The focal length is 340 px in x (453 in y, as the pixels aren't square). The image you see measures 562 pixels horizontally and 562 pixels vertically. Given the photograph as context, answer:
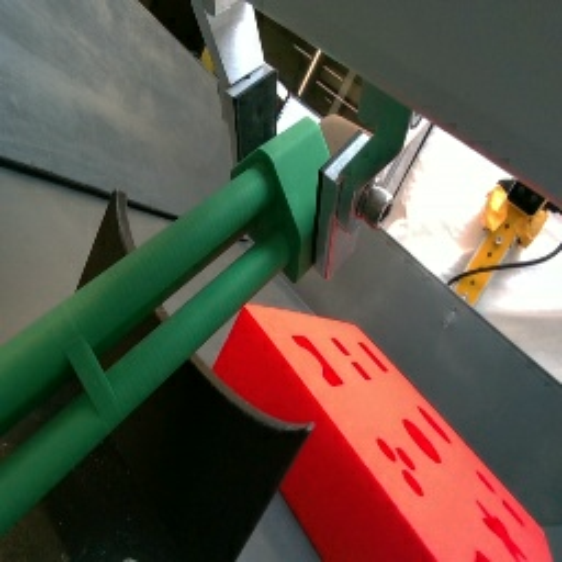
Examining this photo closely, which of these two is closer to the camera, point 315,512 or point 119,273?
point 119,273

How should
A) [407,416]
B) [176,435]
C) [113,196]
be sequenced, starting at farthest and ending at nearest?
[407,416], [113,196], [176,435]

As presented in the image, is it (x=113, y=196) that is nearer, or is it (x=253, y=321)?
(x=113, y=196)

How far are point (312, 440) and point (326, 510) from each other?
0.096 ft

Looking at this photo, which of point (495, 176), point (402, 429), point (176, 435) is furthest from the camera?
point (495, 176)

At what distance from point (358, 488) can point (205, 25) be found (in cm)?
18.0

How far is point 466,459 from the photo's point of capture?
31.4cm

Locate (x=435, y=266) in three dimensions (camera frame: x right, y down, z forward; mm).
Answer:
(274, -18, 580)

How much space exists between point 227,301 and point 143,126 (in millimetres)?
357

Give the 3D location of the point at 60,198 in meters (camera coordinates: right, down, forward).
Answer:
(-0.187, -0.054, 0.296)

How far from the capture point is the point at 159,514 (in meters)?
0.142

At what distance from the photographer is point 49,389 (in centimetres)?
9.1

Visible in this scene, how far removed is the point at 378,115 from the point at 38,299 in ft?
0.650

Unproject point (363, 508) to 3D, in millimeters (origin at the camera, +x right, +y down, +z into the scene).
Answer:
(48, 92, 183)

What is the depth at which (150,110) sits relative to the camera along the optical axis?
423mm

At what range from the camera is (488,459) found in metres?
0.450

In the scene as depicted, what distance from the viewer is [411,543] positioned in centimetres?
16.9

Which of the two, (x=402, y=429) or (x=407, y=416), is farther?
(x=407, y=416)

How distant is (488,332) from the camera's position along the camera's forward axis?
18.82 inches

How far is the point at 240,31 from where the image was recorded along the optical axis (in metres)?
0.124

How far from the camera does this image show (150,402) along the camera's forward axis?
0.144m

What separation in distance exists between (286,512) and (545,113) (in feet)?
0.645

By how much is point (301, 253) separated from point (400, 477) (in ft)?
0.448
